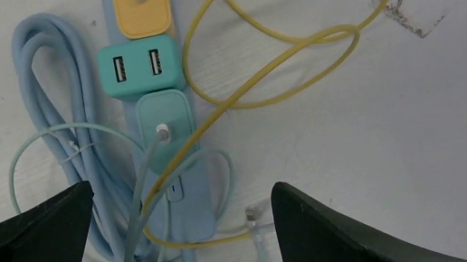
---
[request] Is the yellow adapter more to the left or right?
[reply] left
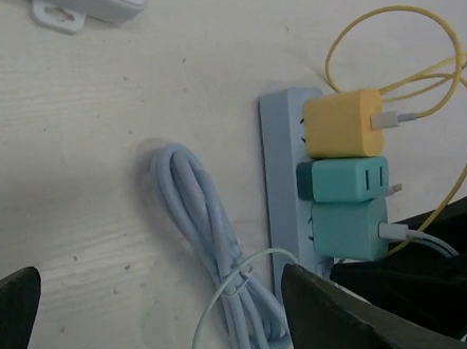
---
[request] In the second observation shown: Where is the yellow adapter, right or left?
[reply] right
